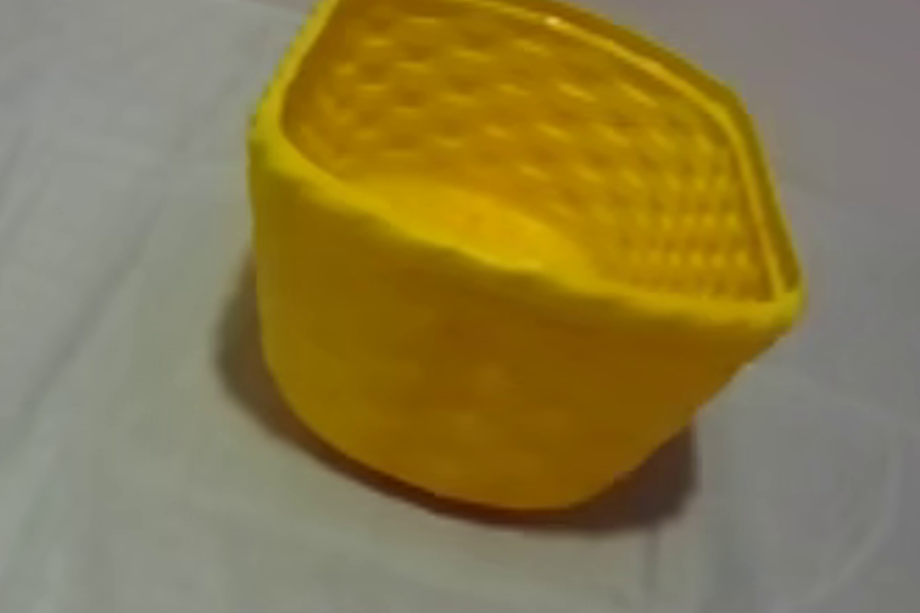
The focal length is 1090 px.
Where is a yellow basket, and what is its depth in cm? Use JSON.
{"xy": [531, 280], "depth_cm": 27.7}
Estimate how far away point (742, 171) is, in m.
0.39
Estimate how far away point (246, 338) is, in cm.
39.5
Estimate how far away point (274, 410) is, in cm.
37.3
